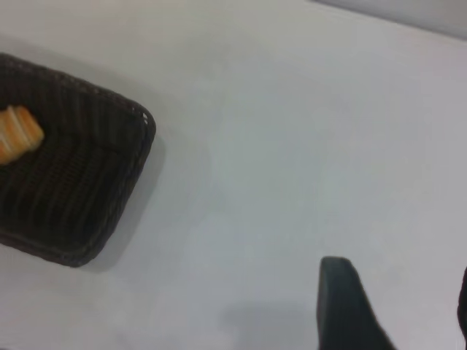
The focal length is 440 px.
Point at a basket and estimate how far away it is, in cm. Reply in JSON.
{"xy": [79, 183], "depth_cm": 56.2}
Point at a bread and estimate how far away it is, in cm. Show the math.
Position in the image: (18, 130)
Edges: (22, 106), (22, 154)
Size in pixels = 154 − 106 = 48 px
Actual size ≈ 5.9 cm
Distance from the camera = focal length × actual size / size in pixels = 440 × 5.9 / 48 = 54.1 cm
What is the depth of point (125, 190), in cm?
47.7
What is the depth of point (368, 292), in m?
0.563
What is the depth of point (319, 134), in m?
0.615
